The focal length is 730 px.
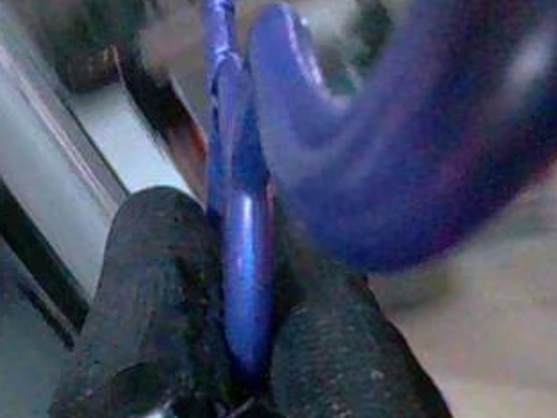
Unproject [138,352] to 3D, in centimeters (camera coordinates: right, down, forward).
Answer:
(-1.2, 1.2, 6.1)

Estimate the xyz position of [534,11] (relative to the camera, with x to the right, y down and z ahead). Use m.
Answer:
(0.018, -0.014, 0.052)

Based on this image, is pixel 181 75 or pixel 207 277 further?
pixel 181 75

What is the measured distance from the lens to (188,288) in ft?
0.22

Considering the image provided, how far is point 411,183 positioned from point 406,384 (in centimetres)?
2.0

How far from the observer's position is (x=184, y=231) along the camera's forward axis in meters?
0.08

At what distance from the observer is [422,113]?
54mm

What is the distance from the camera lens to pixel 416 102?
0.05 metres

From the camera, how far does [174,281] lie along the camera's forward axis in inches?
2.70

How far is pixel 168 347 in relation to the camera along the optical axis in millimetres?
61

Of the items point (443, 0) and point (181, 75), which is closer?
point (443, 0)

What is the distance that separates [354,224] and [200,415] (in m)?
0.02

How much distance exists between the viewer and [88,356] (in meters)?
0.06

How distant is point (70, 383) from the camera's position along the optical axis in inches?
2.48

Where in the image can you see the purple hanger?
[218,102]

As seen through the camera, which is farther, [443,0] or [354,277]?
[354,277]

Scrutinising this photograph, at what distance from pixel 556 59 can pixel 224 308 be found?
0.04 m

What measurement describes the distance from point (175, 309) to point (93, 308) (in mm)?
10
